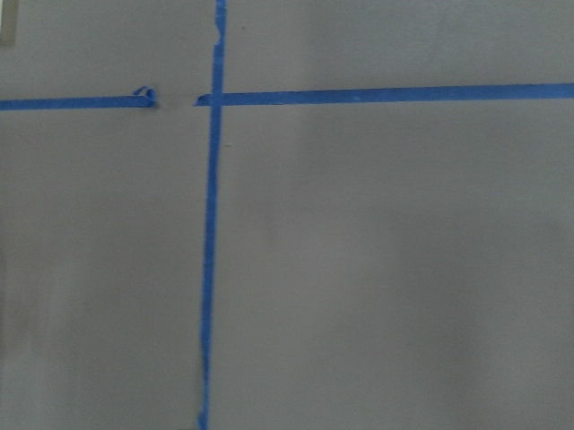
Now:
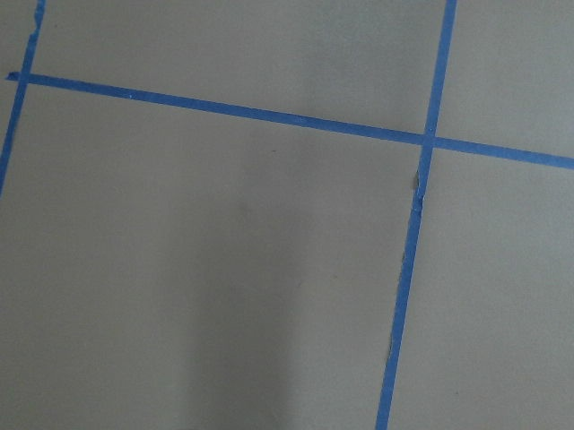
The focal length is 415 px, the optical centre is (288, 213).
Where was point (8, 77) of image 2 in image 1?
[197, 103]
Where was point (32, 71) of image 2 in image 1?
[225, 90]
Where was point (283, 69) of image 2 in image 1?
[572, 22]
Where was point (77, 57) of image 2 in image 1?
[278, 62]
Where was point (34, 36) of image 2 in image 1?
[219, 46]
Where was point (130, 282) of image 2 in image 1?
[395, 341]
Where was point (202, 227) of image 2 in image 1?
[485, 260]
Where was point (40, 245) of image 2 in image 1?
[271, 302]
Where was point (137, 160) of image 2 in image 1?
[379, 181]
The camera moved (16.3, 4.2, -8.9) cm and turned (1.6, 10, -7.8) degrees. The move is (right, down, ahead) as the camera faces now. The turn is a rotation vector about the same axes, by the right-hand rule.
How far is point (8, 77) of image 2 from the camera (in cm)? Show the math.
In image 1: (197, 103)
Lens distortion: small
With the camera's turn undone = (197, 103) rotated by (-1.6, -10, 7.8) degrees = (135, 93)
Disparity in x = 135 - 8 = 127 px
Pixels from centre = 135 - 288 = -153 px
Depth = (focal length * move right - pixels from centre * move ahead) / disparity = (415 * 16.3 - (-153) * (-8.9)) / 127 = (6764.5 - 1361.7) / 127 = 5402.8 / 127 = 42.5 cm
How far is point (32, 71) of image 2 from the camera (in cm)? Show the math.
In image 1: (225, 90)
Lens distortion: small
With the camera's turn undone = (225, 90) rotated by (-1.6, -10, 7.8) degrees = (167, 85)
Disparity in x = 167 - 32 = 135 px
Pixels from centre = 167 - 288 = -121 px
Depth = (focal length * move right - pixels from centre * move ahead) / disparity = (415 * 16.3 - (-121) * (-8.9)) / 135 = (6764.5 - 1076.9) / 135 = 5687.6 / 135 = 42.1 cm
